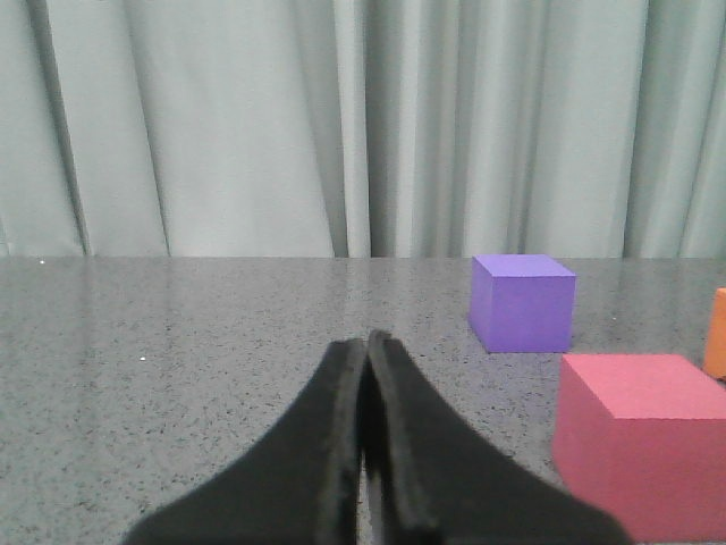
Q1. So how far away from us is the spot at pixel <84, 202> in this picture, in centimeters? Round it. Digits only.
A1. 64

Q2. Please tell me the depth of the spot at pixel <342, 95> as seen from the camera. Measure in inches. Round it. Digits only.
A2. 25

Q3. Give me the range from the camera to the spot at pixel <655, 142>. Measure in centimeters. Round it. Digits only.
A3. 67

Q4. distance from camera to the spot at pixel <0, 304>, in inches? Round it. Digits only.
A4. 20

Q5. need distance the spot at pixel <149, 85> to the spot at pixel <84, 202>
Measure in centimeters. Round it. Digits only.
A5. 15

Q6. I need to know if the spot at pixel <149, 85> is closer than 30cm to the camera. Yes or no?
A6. no

